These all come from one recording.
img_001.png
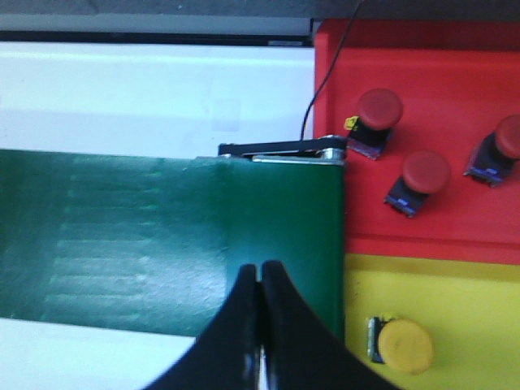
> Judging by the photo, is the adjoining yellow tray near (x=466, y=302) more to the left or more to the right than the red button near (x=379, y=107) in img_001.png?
right
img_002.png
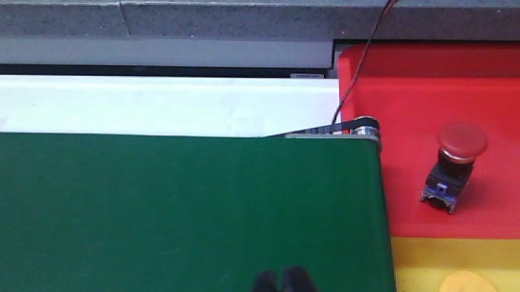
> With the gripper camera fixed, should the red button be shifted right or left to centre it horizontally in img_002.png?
left
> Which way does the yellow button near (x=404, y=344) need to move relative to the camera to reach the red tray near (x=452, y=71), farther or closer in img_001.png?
farther
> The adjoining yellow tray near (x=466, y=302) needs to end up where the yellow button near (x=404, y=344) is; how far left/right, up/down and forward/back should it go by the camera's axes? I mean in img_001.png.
8.1 centimeters left, then 0.8 centimeters down, then 7.4 centimeters back
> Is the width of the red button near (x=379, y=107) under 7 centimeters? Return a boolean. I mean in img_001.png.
true
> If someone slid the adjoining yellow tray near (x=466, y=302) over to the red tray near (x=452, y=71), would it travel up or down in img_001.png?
up
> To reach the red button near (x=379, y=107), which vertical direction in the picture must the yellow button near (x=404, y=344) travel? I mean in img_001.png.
up
